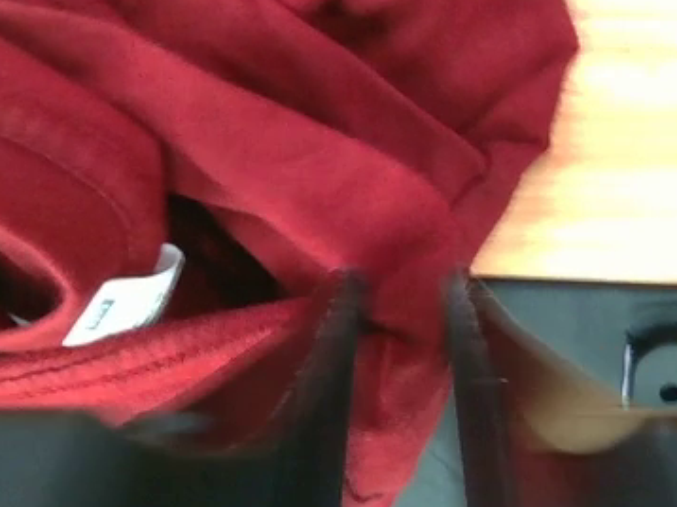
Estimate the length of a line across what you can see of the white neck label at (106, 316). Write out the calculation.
Actual size ~ 3.0 cm
Endpoints: (63, 345), (184, 267)
Apparent size = sqrt((184 - 63)**2 + (345 - 267)**2) = 144 px
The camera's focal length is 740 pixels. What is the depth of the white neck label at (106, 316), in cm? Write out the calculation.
Distance = focal length * actual size / apparent size = 740 * 3.0 / 144 = 15.4 cm
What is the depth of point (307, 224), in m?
0.145
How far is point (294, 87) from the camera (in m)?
0.157
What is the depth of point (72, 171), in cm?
14.3
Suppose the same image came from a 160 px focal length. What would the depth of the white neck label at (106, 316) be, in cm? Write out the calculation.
Distance = focal length * actual size / apparent size = 160 * 3.0 / 144 = 3.3 cm
